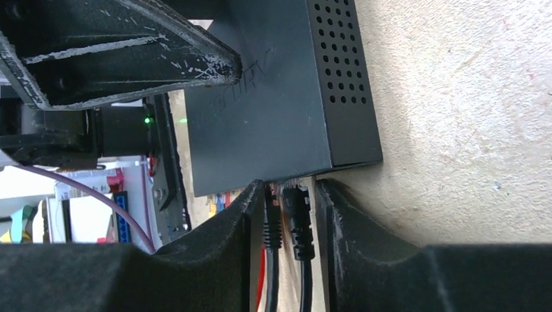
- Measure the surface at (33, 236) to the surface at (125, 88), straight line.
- 2909 mm
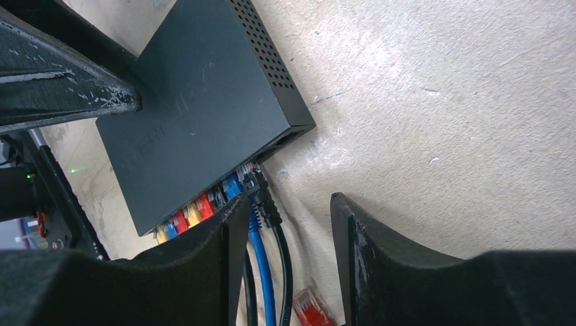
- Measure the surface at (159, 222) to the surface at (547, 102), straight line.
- 212 mm
